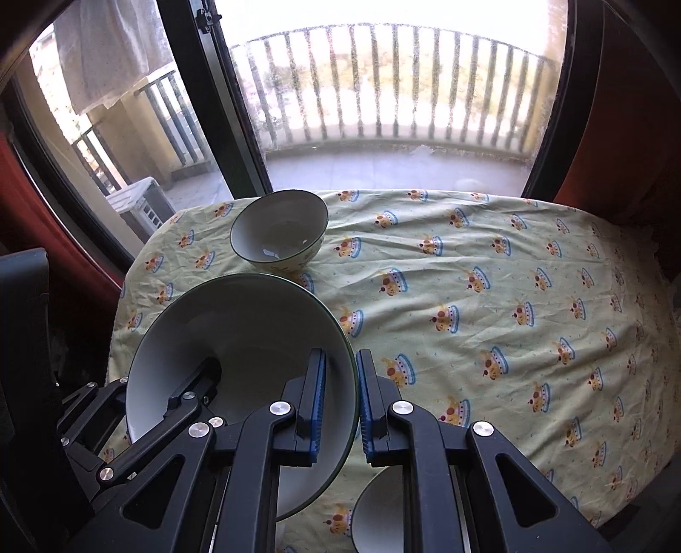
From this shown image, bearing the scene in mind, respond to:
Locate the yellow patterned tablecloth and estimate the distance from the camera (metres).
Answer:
[510,297], 0.297 metres

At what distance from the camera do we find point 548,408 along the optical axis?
0.217 metres

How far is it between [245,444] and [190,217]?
1.645ft

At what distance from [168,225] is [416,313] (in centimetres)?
48.4

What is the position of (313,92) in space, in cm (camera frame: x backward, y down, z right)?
(-147.7, -142.9, -18.3)

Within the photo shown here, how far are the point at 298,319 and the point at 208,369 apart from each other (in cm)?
6.7

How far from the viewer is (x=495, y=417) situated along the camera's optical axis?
0.227 meters

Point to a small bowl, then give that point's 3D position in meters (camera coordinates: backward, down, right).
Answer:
(279, 229), at (-0.346, -0.085, -0.081)

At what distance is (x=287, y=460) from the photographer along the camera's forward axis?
2.55 inches

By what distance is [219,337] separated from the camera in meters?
0.147

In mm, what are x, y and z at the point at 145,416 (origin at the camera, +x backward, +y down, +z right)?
(-102, 68, -105)

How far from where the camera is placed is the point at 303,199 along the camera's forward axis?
1.101 ft

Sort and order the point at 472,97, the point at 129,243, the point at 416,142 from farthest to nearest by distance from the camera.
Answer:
the point at 416,142 → the point at 472,97 → the point at 129,243

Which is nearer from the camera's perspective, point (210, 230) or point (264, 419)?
point (264, 419)

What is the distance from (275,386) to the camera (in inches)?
5.55

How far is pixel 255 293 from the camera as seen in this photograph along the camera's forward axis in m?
0.135

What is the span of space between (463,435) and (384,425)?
2.7 cm

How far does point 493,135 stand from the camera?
156.4 centimetres

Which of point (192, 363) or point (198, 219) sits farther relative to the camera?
point (198, 219)
